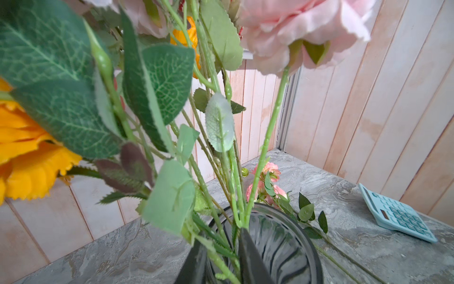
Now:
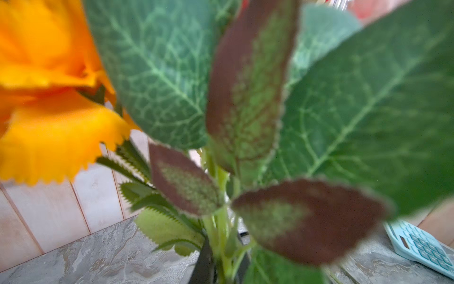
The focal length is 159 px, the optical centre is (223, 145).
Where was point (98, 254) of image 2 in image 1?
[103, 257]
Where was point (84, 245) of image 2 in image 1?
[88, 250]
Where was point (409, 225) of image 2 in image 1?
[389, 199]
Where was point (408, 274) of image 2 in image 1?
[389, 242]
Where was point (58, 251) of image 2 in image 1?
[64, 259]
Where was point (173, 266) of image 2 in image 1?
[175, 259]
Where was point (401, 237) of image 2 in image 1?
[381, 210]
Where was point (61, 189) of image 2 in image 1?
[63, 199]
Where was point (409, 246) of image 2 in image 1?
[389, 217]
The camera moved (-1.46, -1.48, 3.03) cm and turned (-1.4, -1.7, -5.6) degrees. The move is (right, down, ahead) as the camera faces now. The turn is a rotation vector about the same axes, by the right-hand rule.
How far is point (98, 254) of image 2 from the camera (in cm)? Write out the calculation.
Same point in image 1: (103, 257)
Lens distortion: small, but non-square pixels can throw off triangulation
Depth ≈ 30.7 cm
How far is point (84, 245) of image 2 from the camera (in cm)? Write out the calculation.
Same point in image 1: (88, 250)
Lens distortion: small, but non-square pixels can throw off triangulation
Depth ≈ 31.8 cm
